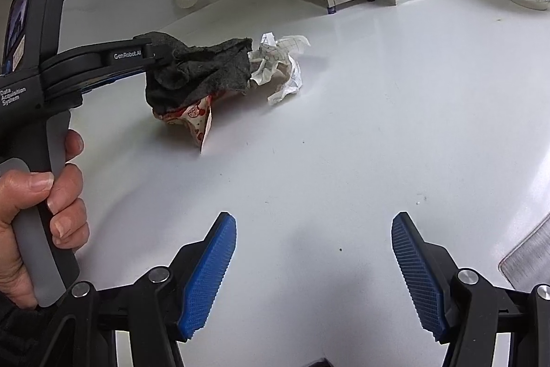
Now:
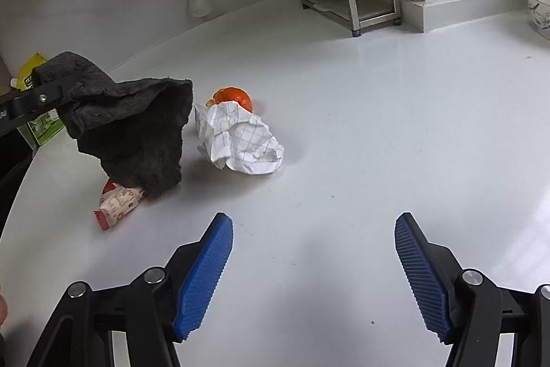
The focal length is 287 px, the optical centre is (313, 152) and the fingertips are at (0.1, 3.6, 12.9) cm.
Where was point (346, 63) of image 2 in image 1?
[324, 39]
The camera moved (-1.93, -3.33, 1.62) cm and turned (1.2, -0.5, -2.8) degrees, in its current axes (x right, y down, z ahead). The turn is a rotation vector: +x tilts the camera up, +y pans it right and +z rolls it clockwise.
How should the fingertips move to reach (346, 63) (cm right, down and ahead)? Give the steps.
Same point in image 1: (324, 39)
Lens distortion: too large to triangulate
Depth by eye ≈ 32.4 cm
Right of the camera ≈ 3.8 cm
Down from the camera ≈ -10.5 cm
Offset = (right, down, depth) - fingertips = (3.8, -10.5, 32.4) - (0.1, 3.6, 12.9) = (3.7, -14.1, 19.5) cm
Between the fingers? no
